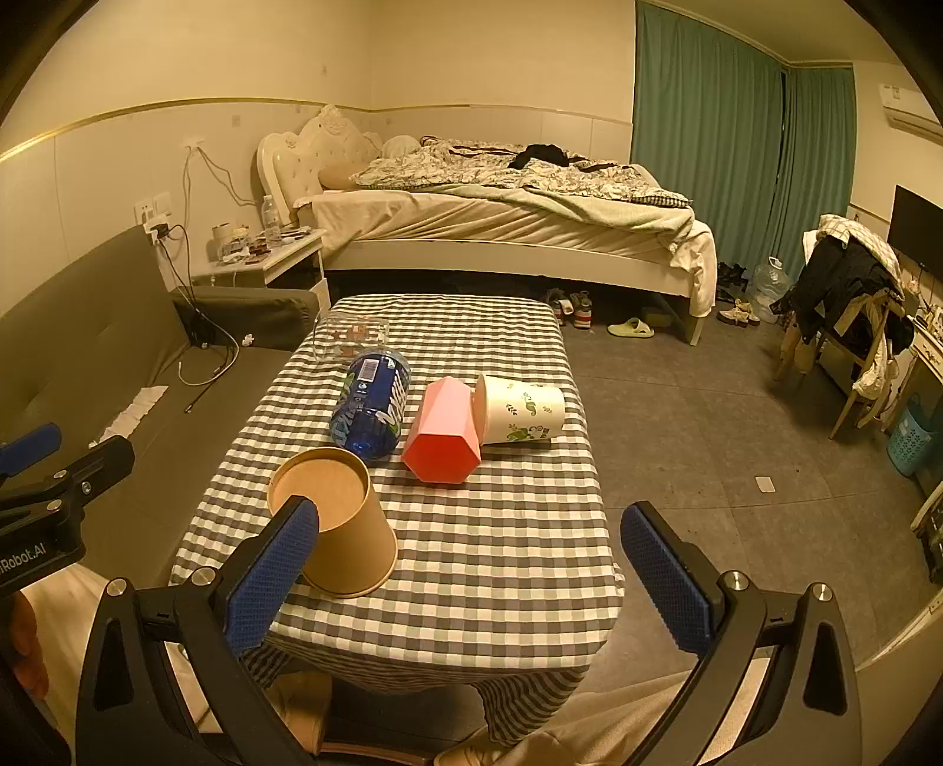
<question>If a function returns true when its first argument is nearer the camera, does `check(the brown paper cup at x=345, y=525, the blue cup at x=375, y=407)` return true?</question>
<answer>yes</answer>
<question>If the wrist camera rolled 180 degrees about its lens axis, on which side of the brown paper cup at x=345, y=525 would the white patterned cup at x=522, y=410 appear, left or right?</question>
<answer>left</answer>
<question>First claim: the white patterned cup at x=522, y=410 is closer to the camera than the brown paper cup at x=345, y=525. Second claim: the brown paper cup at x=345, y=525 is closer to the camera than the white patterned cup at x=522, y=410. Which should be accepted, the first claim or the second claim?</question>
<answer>the second claim</answer>
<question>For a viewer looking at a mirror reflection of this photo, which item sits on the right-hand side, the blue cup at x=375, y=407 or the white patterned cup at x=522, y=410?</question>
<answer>the blue cup</answer>
